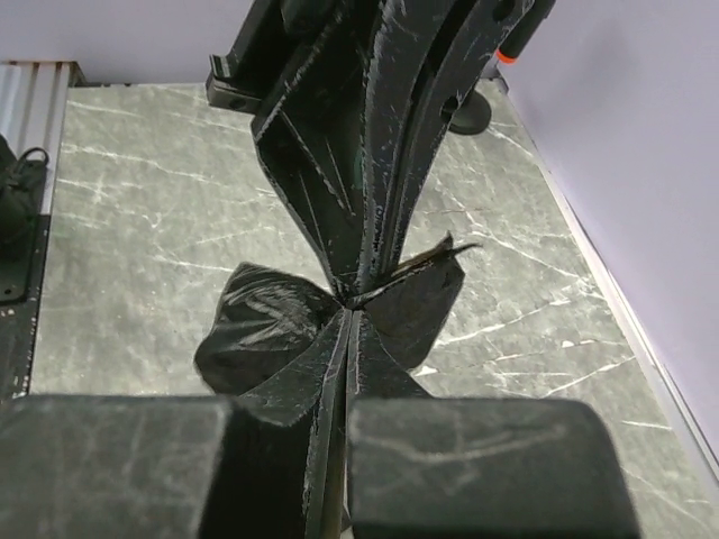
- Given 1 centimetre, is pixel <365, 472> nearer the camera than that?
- Nope
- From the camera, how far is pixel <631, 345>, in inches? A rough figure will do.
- Approximately 23 inches
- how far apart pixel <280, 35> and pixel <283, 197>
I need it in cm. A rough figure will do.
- Approximately 6 centimetres
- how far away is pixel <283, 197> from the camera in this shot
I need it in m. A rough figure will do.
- Approximately 0.17 metres
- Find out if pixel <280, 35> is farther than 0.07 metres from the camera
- Yep
